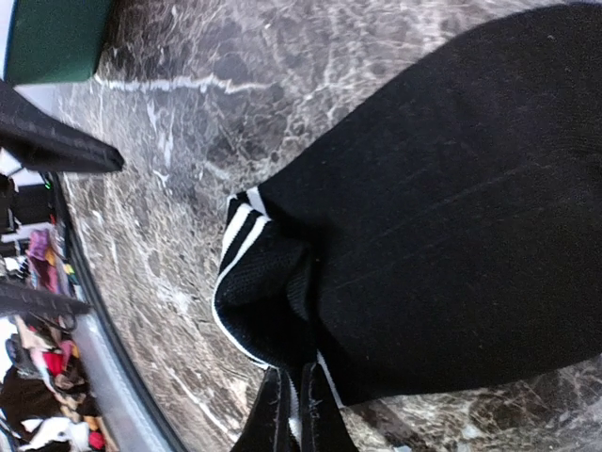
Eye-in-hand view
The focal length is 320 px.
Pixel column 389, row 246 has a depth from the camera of 7.6 centimeters.
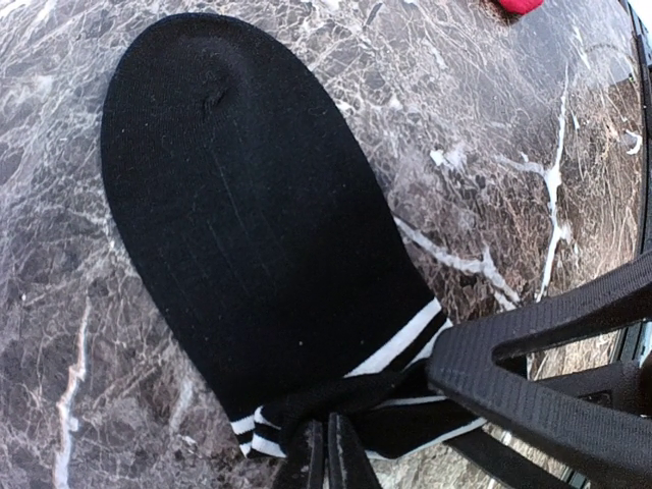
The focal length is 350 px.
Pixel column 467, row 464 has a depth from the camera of 11.7 centimeters.
